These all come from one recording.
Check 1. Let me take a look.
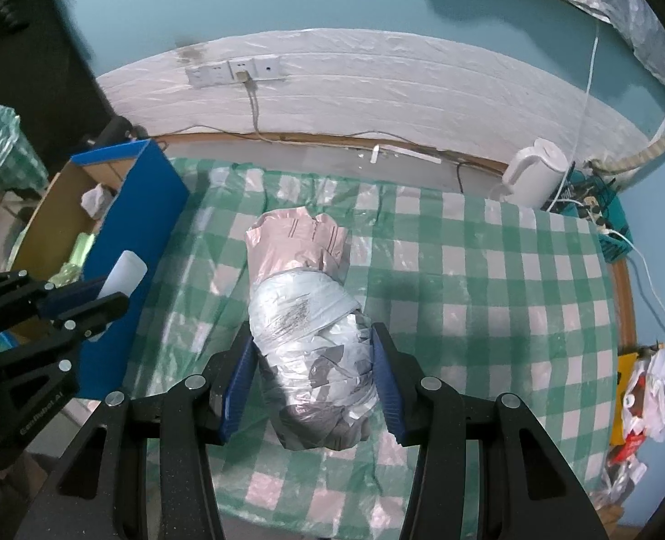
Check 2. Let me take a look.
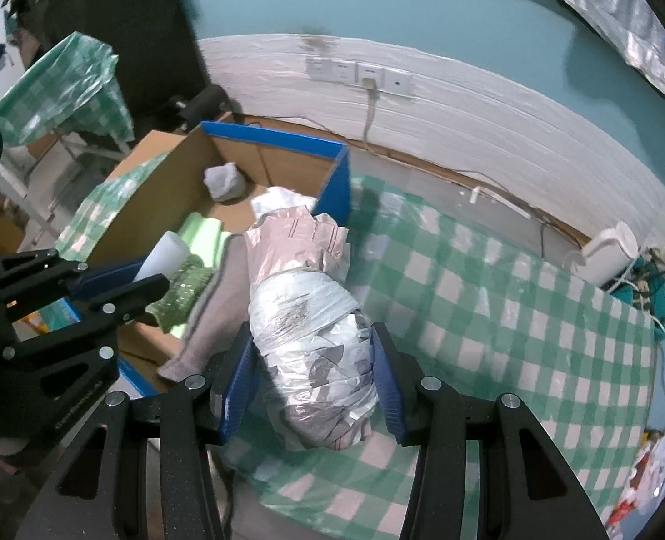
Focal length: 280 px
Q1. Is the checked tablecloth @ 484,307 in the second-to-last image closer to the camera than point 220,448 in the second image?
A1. No

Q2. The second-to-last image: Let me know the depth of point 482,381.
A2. 25.4 cm

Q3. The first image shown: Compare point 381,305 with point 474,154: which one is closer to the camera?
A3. Point 381,305

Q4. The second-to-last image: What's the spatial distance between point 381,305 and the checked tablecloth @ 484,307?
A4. 12.3 cm

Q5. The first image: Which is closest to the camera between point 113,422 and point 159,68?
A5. Point 113,422

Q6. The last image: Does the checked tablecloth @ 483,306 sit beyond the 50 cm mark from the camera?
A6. No

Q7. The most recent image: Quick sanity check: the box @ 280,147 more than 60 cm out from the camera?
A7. No

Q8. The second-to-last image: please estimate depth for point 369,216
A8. 32.4 cm

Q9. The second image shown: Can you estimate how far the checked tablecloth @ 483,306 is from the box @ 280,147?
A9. 31.6 cm

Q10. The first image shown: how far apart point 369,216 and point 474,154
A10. 70.9 cm

